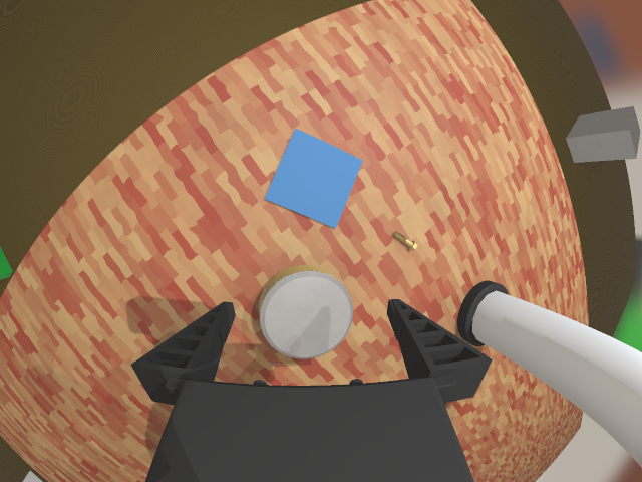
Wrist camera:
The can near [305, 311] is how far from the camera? Roughly 23.5 cm.
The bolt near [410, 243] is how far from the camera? Roughly 28.4 cm.
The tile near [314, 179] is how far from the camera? Roughly 25.8 cm.
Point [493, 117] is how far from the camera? Roughly 30.9 cm.
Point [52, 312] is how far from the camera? Roughly 20.1 cm.
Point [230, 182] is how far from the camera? Roughly 24.1 cm.
